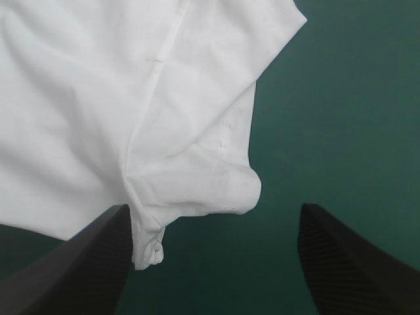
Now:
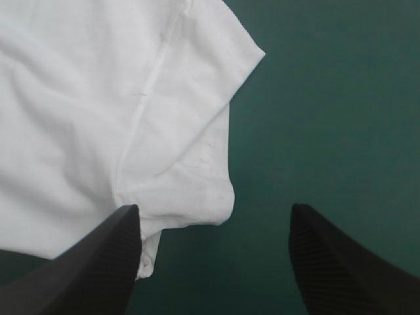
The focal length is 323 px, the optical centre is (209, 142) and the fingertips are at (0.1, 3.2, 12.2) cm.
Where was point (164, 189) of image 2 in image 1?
[180, 174]
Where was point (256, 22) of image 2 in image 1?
out of view
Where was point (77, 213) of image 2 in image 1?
[85, 192]
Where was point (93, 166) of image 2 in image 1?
[99, 142]
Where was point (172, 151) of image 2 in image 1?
[191, 131]
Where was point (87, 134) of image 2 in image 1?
[92, 104]
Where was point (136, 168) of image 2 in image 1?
[149, 149]
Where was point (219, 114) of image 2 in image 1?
[246, 91]
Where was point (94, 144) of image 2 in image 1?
[100, 117]
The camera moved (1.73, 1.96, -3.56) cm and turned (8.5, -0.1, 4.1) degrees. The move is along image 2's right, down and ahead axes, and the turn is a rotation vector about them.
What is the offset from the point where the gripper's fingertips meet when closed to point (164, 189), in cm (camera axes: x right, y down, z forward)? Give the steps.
Match in image 1: (180, 174)
Lens distortion: small
With the camera's turn undone = (180, 174) rotated by (-8.5, 0.1, -4.1) degrees = (184, 225)
Disparity in y = 225 - 189 = 36 px
Pixels from centre = 225 - 142 = 83 px
Depth = (focal length * move down - pixels from centre * move ahead) / disparity = (323 * 1.96 - 83 * (-3.56)) / 36 = (633.08 - (-295.48)) / 36 = 928.56 / 36 = 25.8 cm
Right of the camera = (x - centre x) * depth / focal length = (164 - 209) * 25.8 / 323 = -3.6 cm
Down from the camera = (y - centre y) * depth / focal length = (189 - 142) * 25.8 / 323 = 3.8 cm
From the fingertips = (right, down, depth) - fingertips = (-3.6, 3.8, 25.8) - (0.1, 3.2, 12.2) = (-3.7, 0.6, 13.6) cm
Between the fingers? no
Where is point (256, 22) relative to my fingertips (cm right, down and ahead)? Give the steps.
Match in image 1: out of view, so can't triangulate
Estimated depth: about 28.3 cm
Right of the camera = (x - centre x) * depth / focal length = (256 - 209) * 28.3 / 323 = 4.1 cm
Down from the camera = (y - centre y) * depth / focal length = (22 - 142) * 28.3 / 323 = -10.5 cm
From the fingertips = (right, down, depth) - fingertips = (4.1, -10.5, 28.3) - (0.1, 3.2, 12.2) = (4.0, -13.7, 16.1) cm
Between the fingers? no
